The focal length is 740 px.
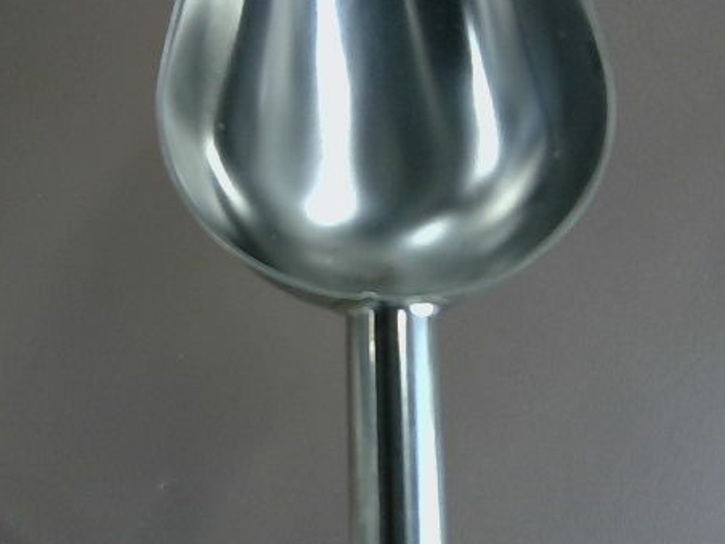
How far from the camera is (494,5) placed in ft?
0.569

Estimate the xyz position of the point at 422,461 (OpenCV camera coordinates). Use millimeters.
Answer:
(9, 29, 116)

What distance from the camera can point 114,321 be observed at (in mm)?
324

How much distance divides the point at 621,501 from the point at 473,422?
7.0 centimetres

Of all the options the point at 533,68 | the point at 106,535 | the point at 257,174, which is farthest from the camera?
the point at 106,535

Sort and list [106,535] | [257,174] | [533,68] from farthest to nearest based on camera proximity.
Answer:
[106,535]
[533,68]
[257,174]

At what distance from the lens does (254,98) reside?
0.160 metres

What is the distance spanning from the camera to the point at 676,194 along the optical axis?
33.2cm

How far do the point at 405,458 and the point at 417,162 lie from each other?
69 millimetres

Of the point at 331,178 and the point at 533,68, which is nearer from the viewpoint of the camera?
the point at 331,178

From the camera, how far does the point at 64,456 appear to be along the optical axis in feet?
1.052

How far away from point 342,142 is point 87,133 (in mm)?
209

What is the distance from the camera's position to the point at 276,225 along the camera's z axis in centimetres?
15.6

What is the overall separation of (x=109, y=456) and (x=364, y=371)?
0.236 m

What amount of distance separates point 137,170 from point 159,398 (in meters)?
0.101

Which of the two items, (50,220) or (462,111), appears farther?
(50,220)

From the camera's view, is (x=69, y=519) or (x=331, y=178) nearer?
(x=331, y=178)

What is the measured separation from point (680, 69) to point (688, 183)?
0.170 feet

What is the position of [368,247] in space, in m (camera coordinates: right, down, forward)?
(0.001, -0.005, 0.155)

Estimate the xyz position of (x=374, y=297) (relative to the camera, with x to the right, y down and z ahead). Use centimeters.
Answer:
(0.2, 0.4, 12.8)

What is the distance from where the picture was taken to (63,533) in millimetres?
319

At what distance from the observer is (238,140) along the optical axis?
0.521ft

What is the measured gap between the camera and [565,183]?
0.566 feet
